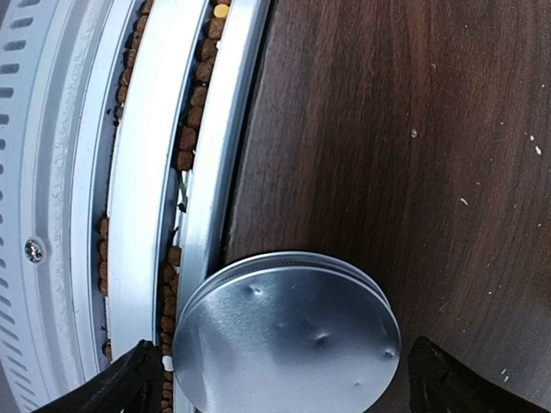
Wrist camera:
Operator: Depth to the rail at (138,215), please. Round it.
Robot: 9 cm
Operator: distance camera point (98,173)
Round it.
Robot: 9 cm
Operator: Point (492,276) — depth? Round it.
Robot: 10 cm
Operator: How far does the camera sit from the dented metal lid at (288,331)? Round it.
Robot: 8 cm
